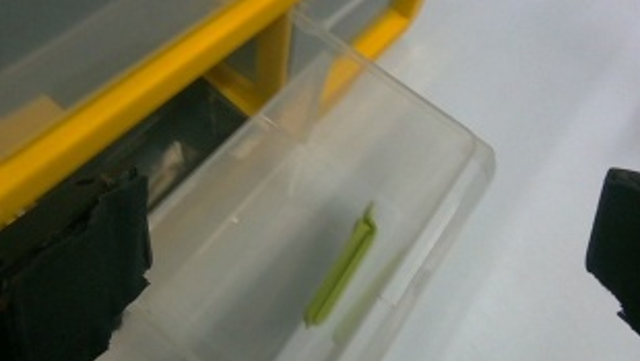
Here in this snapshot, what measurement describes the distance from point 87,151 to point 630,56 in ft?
1.294

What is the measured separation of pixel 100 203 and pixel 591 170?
0.310 metres

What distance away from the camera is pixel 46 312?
0.197ft

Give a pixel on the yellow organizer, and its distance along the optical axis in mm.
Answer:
(157, 73), 135 mm

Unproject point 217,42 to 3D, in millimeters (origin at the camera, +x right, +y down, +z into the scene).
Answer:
(-34, -45, 146)

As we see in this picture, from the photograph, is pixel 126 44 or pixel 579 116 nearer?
pixel 126 44

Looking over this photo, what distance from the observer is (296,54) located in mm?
195

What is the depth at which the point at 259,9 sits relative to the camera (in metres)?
0.154

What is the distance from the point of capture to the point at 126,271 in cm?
8.0

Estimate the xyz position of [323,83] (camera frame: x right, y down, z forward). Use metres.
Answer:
(0.001, -0.041, 0.189)

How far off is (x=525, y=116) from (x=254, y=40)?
201 mm

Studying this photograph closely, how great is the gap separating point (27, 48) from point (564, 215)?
285mm

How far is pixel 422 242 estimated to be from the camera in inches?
5.59

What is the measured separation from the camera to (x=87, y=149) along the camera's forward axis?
0.127 metres

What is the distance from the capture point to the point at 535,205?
0.276m

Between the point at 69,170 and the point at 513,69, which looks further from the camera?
the point at 513,69

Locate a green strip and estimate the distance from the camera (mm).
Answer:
[339,265], 203 mm

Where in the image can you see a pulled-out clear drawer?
(405, 137)

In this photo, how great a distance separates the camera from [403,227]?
25.7cm
